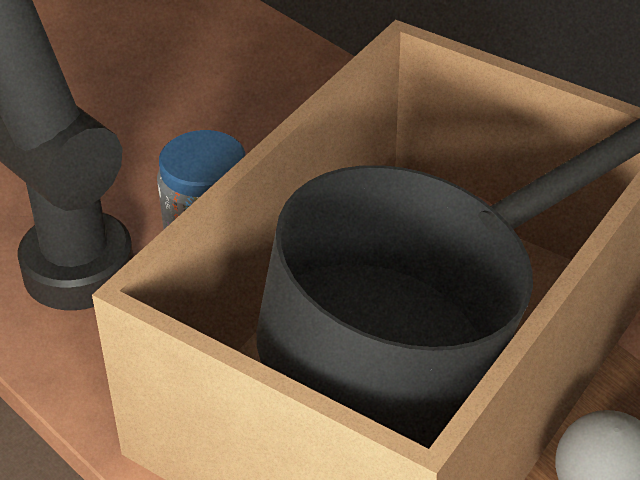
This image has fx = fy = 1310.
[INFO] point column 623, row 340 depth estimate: 1049 mm.
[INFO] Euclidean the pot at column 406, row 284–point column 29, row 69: 310 mm.
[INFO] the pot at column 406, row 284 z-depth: 954 mm.
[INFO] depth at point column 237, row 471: 884 mm.
